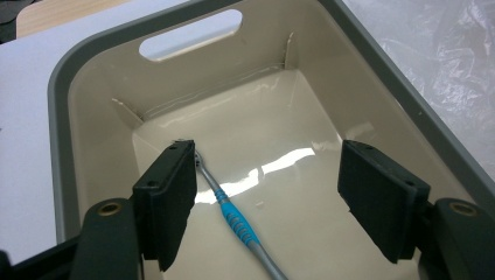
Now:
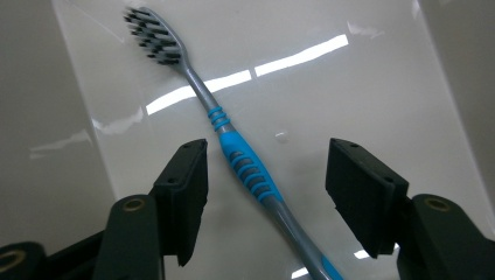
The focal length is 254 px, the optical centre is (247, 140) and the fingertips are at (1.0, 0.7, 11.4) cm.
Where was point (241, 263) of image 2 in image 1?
out of view
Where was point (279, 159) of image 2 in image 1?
[259, 219]
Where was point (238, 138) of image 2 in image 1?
[231, 205]
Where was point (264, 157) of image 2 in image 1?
[249, 218]
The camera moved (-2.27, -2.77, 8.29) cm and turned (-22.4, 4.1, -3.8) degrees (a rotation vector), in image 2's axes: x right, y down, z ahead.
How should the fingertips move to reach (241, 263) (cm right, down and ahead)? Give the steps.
Match in image 1: out of view, so can't triangulate
Depth by eye ≈ 12.4 cm
Right of the camera = (x - centre x) · depth / focal length = (241 - 247) · 12.4 / 254 = -0.3 cm
Down from the camera = (y - centre y) · depth / focal length = (263 - 140) · 12.4 / 254 = 6.0 cm
From the fingertips = (right, down, depth) - fingertips = (-0.3, 6.0, 12.4) - (1.0, 0.7, 11.4) = (-1.3, 5.3, 1.0) cm
If I closed now, would that point be between the fingertips? no
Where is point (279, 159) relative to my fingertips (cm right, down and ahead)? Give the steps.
Match in image 1: (259, 219)
Lens distortion: small
Corrected for the turn = (259, 219) rotated by (22.4, -4.1, 3.8) degrees = (239, 117)
Disparity in y = 117 - 159 = -42 px
Pixels from centre = 117 - 140 = -23 px
Depth = (focal length · move down - pixels from centre · move ahead) / disparity = (254 · (-2.77) - (-23) · 8.29) / (-42) = (-703.58 - (-190.67)) / (-42) = -512.91 / (-42) = 12.2 cm
Right of the camera = (x - centre x) · depth / focal length = (279 - 247) · 12.2 / 254 = 1.5 cm
Down from the camera = (y - centre y) · depth / focal length = (159 - 140) · 12.2 / 254 = 0.9 cm
From the fingertips = (right, down, depth) - fingertips = (1.5, 0.9, 12.2) - (1.0, 0.7, 11.4) = (0.5, 0.2, 0.8) cm
If I closed now, would that point be between the fingertips? maybe
